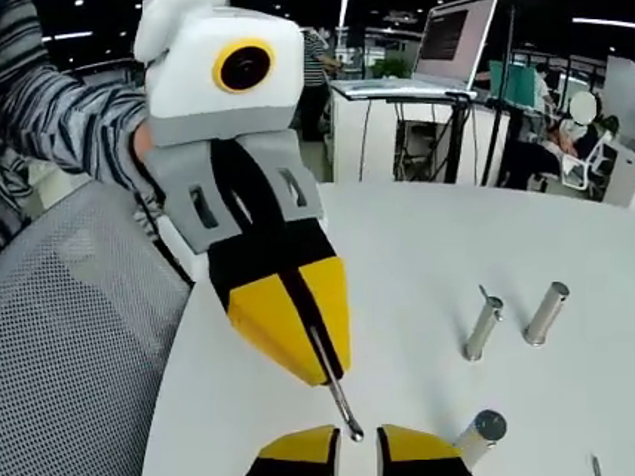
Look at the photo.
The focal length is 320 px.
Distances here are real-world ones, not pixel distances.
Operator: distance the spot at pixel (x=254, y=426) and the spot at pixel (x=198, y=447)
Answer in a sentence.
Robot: In the real scene, the spot at pixel (x=254, y=426) and the spot at pixel (x=198, y=447) are separated by 1.8 inches, point to point.
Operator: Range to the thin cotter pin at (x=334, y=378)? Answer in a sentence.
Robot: Judging by eye, the thin cotter pin at (x=334, y=378) is 4.3 inches from the camera.
